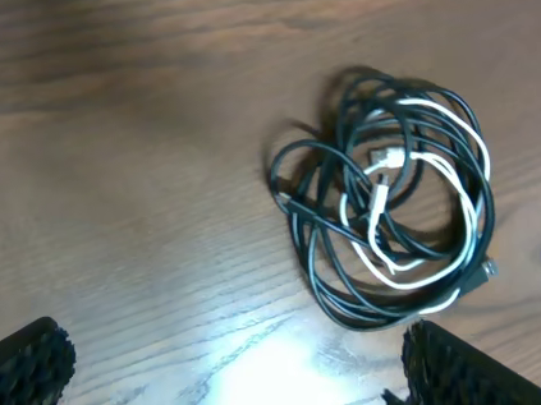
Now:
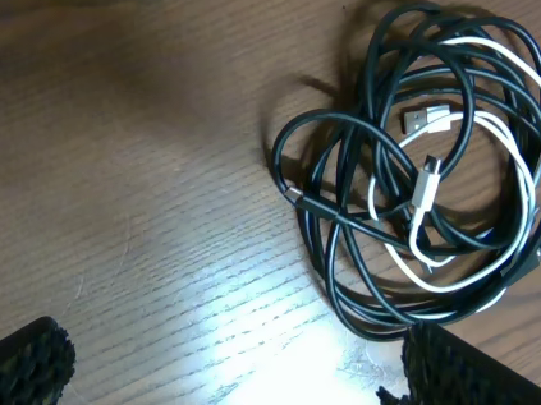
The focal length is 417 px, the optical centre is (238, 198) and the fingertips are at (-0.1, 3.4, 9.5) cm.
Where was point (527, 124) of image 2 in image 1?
[468, 166]
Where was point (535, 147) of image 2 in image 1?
[475, 185]
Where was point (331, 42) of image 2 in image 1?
[316, 99]
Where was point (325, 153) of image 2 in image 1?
[309, 175]
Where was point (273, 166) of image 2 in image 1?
[270, 181]
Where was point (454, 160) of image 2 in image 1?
[403, 180]
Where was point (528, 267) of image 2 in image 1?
[478, 280]
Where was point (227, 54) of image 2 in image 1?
[240, 102]
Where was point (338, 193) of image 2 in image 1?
[317, 203]
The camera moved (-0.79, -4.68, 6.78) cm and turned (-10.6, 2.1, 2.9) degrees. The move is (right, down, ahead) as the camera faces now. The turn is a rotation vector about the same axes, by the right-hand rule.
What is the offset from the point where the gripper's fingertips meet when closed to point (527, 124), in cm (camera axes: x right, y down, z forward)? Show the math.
Match in image 1: (468, 166)
Lens distortion: small
Without the rotation = (468, 166) rotated by (10.6, -2.1, -2.9) degrees = (452, 76)
Disparity in x = 452 - 527 = -75 px
Pixels from centre = 452 - 238 = 214 px
Depth = (focal length * move right - pixels from centre * move ahead) / disparity = (417 * (-0.79) - 214 * 6.78) / (-75) = (-329.43 - 1450.92) / (-75) = -1780.35 / (-75) = 23.7 cm
Right of the camera ~ 16.6 cm
Down from the camera ~ -4.3 cm
Offset = (right, down, depth) - fingertips = (16.6, -4.3, 23.7) - (-0.1, 3.4, 9.5) = (16.7, -7.7, 14.2) cm
Between the fingers? no
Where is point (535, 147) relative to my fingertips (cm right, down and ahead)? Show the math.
Match in image 1: (475, 185)
Lens distortion: small
Without the rotation = (475, 185) rotated by (10.6, -2.1, -2.9) degrees = (458, 96)
Disparity in x = 458 - 535 = -77 px
Pixels from centre = 458 - 238 = 220 px
Depth = (focal length * move right - pixels from centre * move ahead) / disparity = (417 * (-0.79) - 220 * 6.78) / (-77) = (-329.43 - 1491.6) / (-77) = -1821.03 / (-77) = 23.6 cm
Right of the camera ~ 17.0 cm
Down from the camera ~ -2.9 cm
Offset = (right, down, depth) - fingertips = (17.0, -2.9, 23.6) - (-0.1, 3.4, 9.5) = (17.1, -6.3, 14.1) cm
Between the fingers? no
